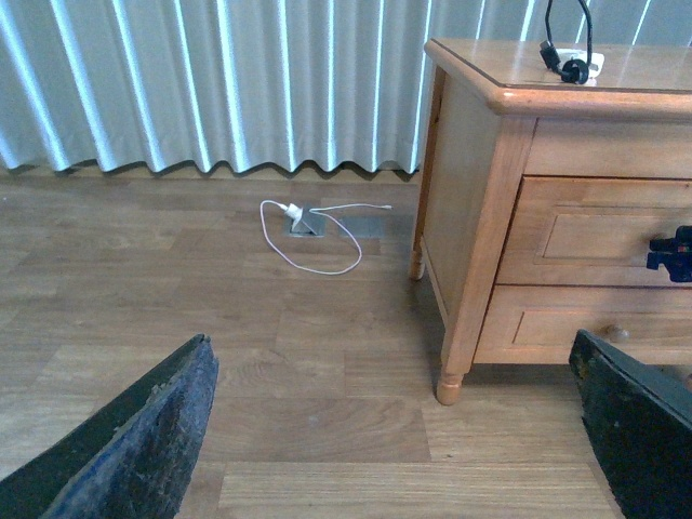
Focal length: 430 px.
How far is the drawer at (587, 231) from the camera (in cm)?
52.4
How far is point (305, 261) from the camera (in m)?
1.08
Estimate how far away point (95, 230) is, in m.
1.16
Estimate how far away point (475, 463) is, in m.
0.64
